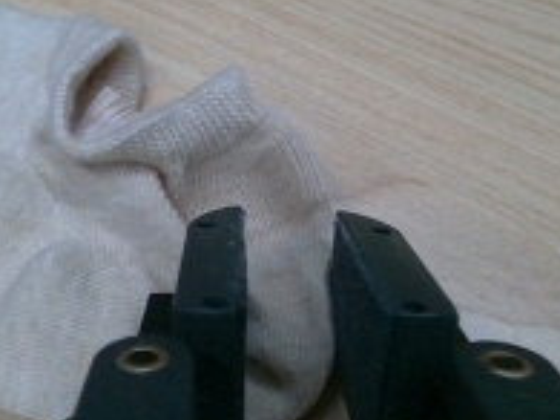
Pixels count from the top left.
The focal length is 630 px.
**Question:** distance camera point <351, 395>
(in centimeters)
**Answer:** 8.6cm

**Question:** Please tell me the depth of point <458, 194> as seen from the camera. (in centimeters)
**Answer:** 12.6cm

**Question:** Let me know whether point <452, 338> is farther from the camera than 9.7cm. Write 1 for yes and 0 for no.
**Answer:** 0

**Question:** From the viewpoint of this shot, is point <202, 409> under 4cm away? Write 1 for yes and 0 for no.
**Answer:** 0

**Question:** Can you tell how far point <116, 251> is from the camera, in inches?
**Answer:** 4.0in

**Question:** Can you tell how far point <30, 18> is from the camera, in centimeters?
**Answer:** 14.5cm

